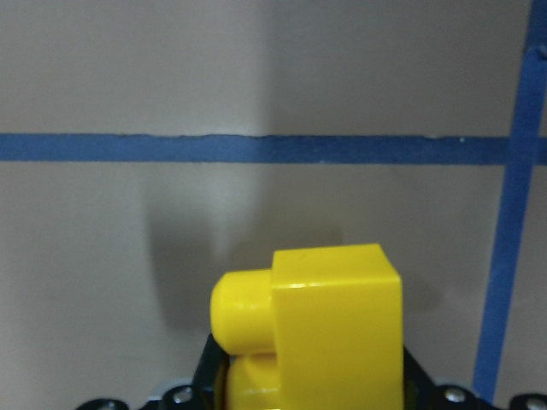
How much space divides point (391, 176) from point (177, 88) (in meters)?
0.090

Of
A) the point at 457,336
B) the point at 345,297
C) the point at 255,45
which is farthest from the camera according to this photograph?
the point at 457,336

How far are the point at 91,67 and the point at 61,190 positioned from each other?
5.0 centimetres

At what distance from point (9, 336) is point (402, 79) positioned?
197 millimetres

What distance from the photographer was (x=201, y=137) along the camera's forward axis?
6.13 inches

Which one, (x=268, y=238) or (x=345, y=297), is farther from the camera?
(x=268, y=238)

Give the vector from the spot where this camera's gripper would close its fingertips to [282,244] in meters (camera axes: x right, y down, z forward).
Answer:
(-0.010, -0.042, 0.003)

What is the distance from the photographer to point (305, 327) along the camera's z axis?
120mm

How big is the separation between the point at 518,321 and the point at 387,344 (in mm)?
86

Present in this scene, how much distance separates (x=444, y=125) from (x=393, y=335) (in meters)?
0.083

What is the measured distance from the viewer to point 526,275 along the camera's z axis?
0.538ft

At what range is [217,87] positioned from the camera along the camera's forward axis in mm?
152

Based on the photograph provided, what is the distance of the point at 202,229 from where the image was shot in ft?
0.534

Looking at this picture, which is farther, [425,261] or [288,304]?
[425,261]

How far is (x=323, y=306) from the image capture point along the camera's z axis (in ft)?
0.390

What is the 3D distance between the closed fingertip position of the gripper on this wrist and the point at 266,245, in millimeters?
45

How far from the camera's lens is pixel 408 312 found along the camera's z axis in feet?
0.553

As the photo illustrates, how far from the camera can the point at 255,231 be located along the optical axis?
16.2 centimetres

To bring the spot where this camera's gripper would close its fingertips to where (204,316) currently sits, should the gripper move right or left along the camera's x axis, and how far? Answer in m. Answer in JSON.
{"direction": "left", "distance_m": 0.043}

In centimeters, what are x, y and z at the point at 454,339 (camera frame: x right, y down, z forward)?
(7.7, 5.7, 17.0)

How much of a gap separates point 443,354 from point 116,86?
0.575 feet

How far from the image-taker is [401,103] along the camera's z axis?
0.151 m

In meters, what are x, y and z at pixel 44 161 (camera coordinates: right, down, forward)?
(-0.093, -0.018, 0.158)

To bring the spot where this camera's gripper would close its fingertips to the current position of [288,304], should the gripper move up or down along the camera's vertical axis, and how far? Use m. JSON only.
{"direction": "up", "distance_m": 0.028}

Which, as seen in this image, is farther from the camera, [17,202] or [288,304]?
[17,202]

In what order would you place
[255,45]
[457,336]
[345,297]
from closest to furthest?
[345,297] → [255,45] → [457,336]

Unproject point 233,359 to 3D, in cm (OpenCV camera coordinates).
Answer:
(-1.4, 5.3, 13.6)
